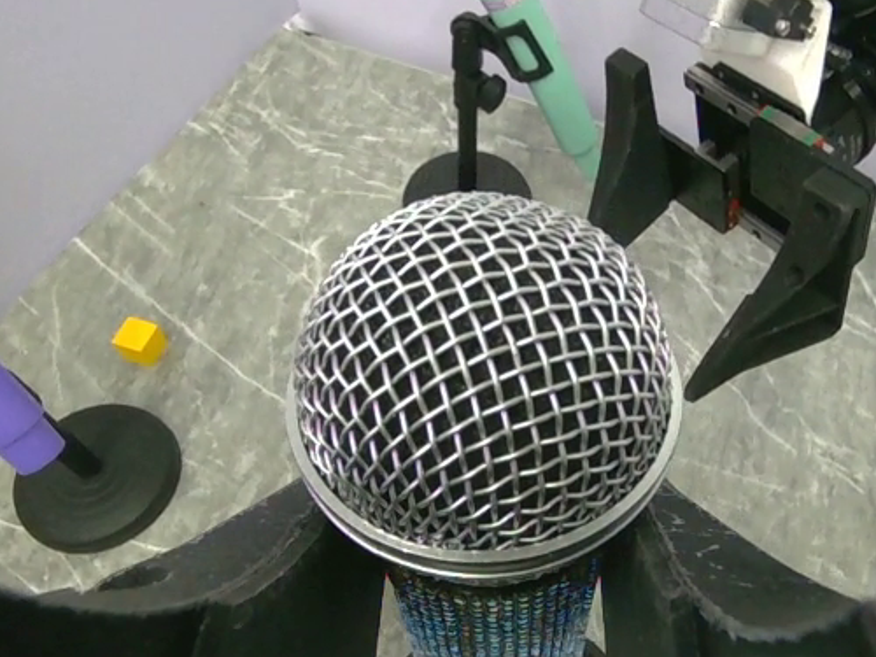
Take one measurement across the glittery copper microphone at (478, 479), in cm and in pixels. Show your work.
Physical size: about 4.6 cm
Edges: (291, 410), (617, 530)
Apparent size = sqrt((617 - 291)^2 + (530 - 410)^2) = 347 px
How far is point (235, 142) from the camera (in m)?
0.721
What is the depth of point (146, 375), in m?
0.586
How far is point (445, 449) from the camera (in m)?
0.089
